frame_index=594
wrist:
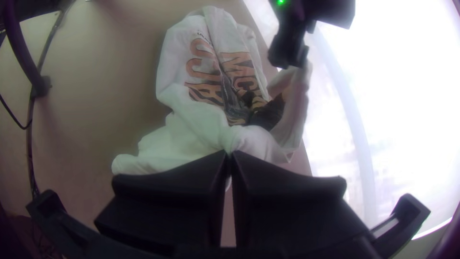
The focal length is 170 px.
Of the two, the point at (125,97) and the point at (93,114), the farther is the point at (125,97).
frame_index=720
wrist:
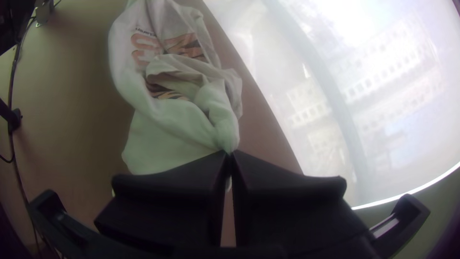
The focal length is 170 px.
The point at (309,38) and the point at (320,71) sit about 15.1 cm from each other.
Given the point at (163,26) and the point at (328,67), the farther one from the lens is the point at (328,67).
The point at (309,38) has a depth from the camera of 61.1 cm.
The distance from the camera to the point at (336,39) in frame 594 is 61.2 cm.
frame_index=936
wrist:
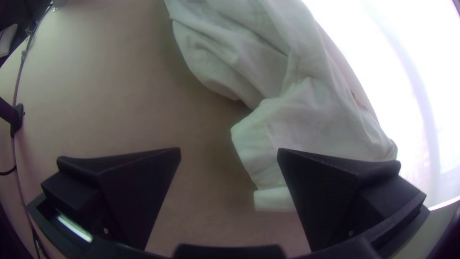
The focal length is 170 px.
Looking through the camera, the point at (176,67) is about 19.9 cm away.
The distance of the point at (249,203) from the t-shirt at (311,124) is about 10.8 cm.
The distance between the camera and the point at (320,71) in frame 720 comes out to 62.1 cm.
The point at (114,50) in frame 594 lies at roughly 28.3 cm from the camera.
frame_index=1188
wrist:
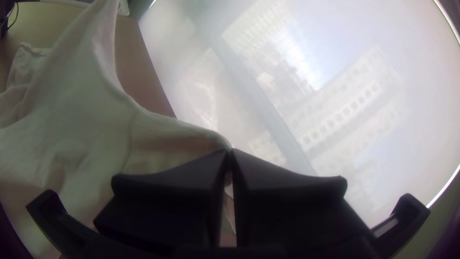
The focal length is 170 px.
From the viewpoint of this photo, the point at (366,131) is 43.3 cm away.
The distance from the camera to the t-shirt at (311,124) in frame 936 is 14.5 cm.
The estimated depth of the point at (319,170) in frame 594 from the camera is 69.4 cm.
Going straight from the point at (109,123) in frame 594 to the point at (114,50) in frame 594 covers 16.7 cm.
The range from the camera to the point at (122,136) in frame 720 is 27.0 cm.
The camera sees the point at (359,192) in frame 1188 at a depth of 43.9 cm.
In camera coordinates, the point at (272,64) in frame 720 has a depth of 77.0 cm.
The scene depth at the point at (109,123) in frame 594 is 23.7 cm.
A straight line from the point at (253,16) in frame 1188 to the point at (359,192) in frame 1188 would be 85.3 cm long.
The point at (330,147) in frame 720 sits 65.9 cm from the camera.
